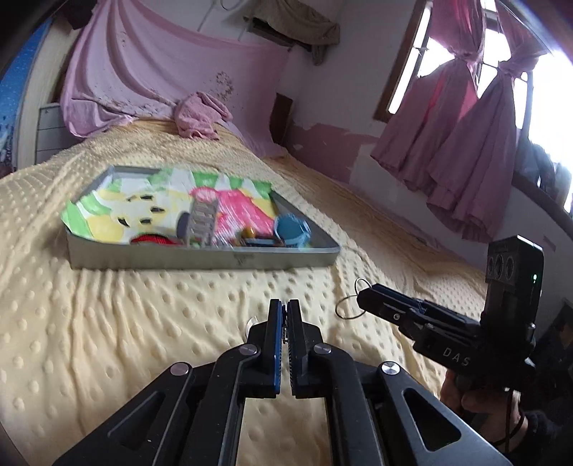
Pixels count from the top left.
Input: Which is further into the scene, the pink cloth near (201, 115) or the spot at (108, 181)? Reply in plain English.
Output: The pink cloth near (201, 115) is further.
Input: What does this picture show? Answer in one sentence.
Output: A black gripper points across a cream, textured bedspread towards a shallow grey tray with a colourful lining and several small items in it, with pinkish-purple curtains and cloth in the background.
Input: Between the spot near (290, 229) and the spot near (202, 220), how far is it? Reply in plain English.
Output: My estimate is 142 mm.
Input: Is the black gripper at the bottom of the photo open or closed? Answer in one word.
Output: Closed
Input: How far does the grey tray near (201, 256) lie from the point of view of this shot? Reply in plain English.
Output: It's roughly 198 mm from the lens.
Input: So which is further, the spot at (307, 133) or the spot near (290, 229)? Reply in plain English.
Output: The spot at (307, 133) is further away.
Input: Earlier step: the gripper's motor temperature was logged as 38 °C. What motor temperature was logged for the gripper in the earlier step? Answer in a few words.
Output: 38 °C
